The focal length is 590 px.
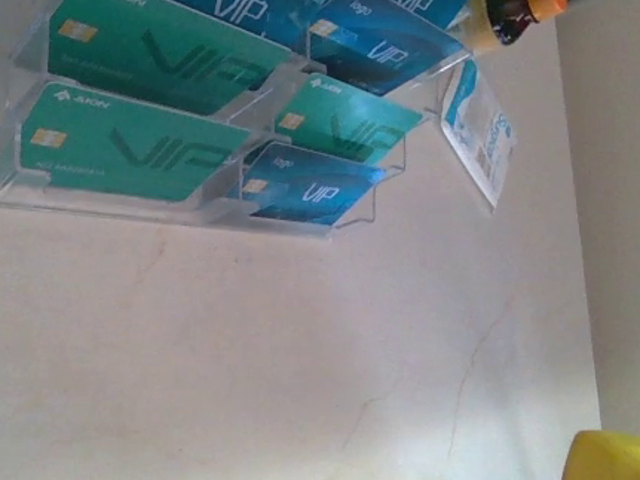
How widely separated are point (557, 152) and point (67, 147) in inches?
22.75

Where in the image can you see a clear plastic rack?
(8,180)

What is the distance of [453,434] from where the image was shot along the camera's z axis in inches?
16.50

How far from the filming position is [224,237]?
0.934 ft

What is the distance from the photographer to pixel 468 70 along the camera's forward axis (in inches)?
19.93

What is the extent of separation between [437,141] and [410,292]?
12.7 centimetres

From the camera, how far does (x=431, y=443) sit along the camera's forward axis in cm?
39.7

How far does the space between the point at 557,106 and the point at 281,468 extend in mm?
548

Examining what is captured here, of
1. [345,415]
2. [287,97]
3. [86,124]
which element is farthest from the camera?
[345,415]

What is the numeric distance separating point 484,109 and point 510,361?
21.6 centimetres

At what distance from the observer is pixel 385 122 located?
293mm

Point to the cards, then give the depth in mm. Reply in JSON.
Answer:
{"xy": [171, 54], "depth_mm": 205}

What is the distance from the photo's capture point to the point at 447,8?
0.284 metres

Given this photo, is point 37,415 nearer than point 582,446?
No

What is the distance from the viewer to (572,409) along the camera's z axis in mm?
593

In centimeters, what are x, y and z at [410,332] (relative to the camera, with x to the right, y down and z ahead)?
(5.9, 6.1, 39.6)

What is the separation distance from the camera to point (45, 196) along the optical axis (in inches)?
8.55

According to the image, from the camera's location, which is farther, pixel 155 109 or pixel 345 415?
pixel 345 415

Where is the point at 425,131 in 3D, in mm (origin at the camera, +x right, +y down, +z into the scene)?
(78, -81, 448)
